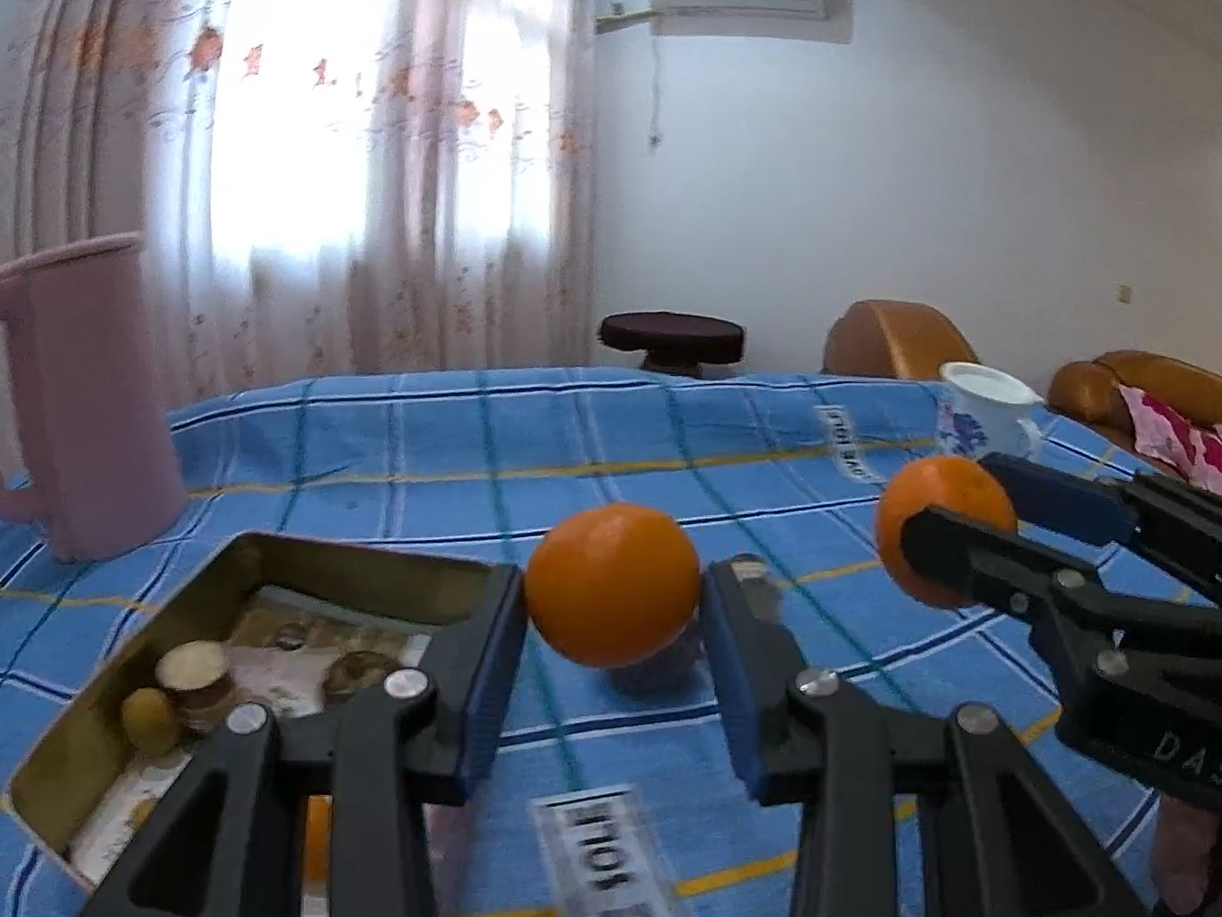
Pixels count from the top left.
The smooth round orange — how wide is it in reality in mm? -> about 38 millimeters
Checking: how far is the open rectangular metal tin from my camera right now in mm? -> about 180 millimeters
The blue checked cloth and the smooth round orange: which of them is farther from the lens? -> the blue checked cloth
